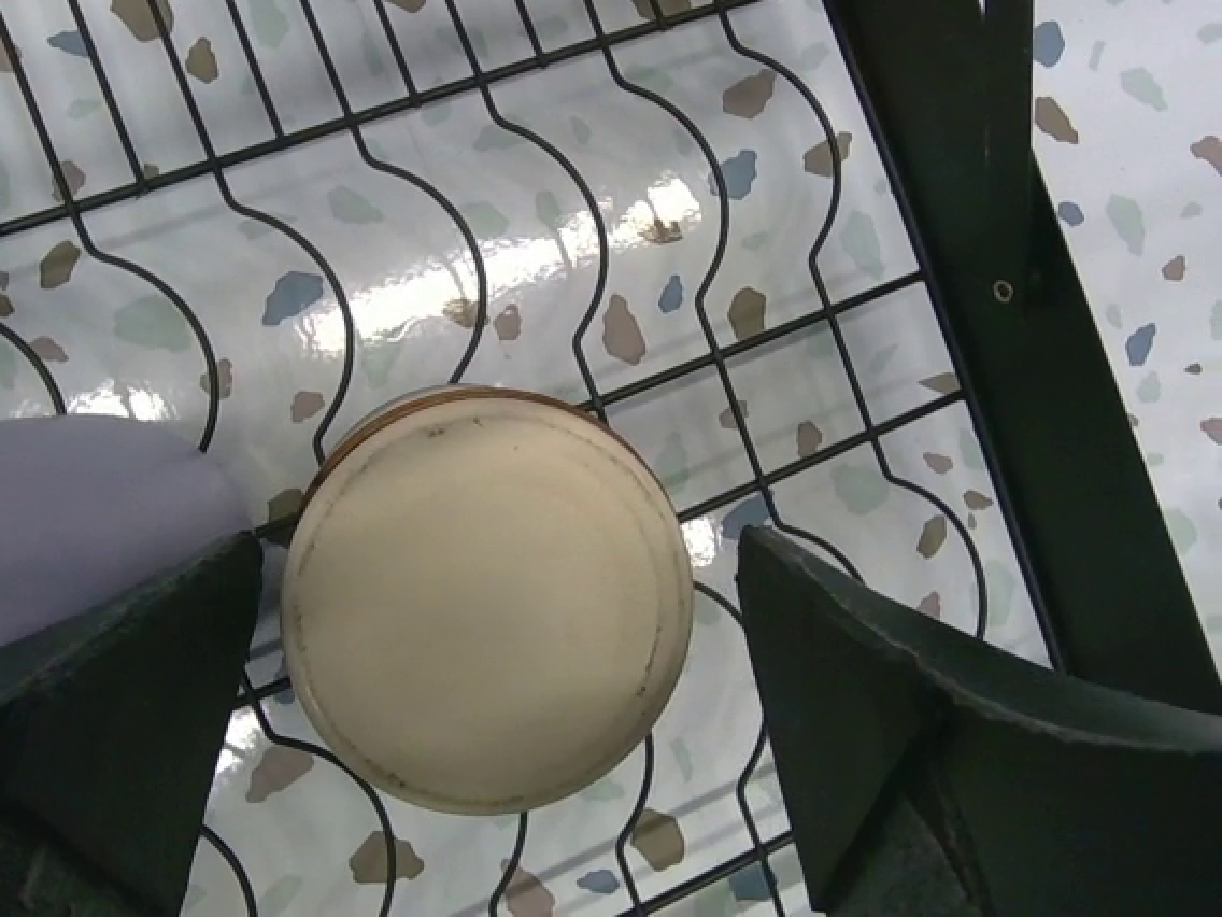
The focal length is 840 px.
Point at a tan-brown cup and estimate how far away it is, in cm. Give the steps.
Location: (487, 627)
Opposite edges: (446, 813), (530, 395)
Size in the image = sqrt((530 - 446)^2 + (813 - 395)^2) = 426 px
True size ≈ 6.5 cm
Distance from the camera = focal length * true size / size in the image = 840 * 6.5 / 426 = 12.8 cm
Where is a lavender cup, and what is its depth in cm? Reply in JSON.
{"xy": [18, 530], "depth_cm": 11.2}
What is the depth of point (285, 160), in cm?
23.3
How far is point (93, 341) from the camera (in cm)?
22.2
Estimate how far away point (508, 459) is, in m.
0.128
